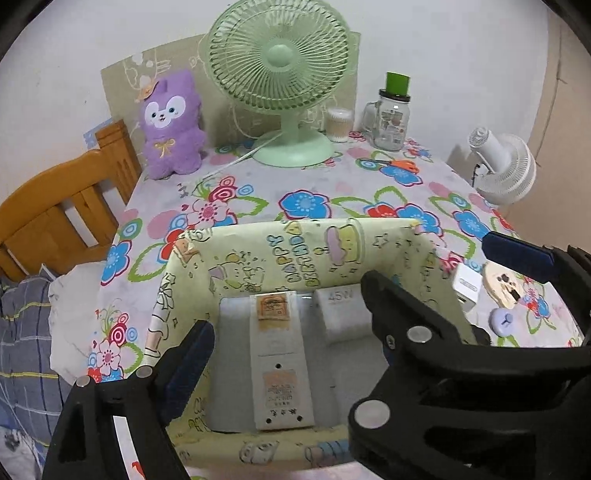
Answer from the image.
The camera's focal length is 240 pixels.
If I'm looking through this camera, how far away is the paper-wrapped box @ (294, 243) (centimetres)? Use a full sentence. The paper-wrapped box @ (294, 243) has a depth from the camera of 18.4cm.
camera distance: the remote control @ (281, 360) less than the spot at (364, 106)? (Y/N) Y
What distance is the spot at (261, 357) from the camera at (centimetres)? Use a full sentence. Along the camera's viewing axis, the spot at (261, 357) is 17.1cm out.
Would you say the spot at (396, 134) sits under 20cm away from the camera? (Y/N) N
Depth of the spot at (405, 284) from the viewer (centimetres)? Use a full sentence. The estimated depth of the spot at (405, 284) from the camera is 18.4cm.
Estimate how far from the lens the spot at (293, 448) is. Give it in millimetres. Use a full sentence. In camera coordinates, the spot at (293, 448) has a depth of 76mm.
